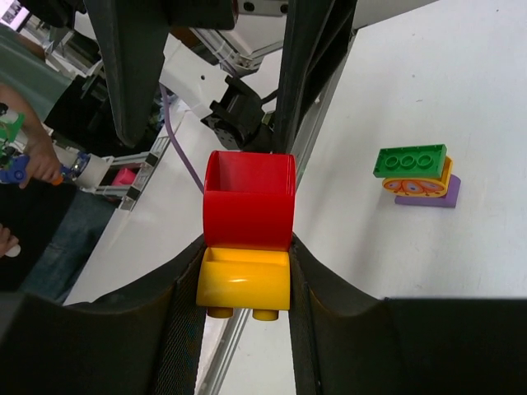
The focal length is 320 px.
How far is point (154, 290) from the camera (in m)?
0.08
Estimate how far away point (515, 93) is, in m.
0.35
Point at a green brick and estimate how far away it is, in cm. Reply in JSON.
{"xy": [412, 162], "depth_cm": 31.1}
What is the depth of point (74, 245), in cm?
96.0
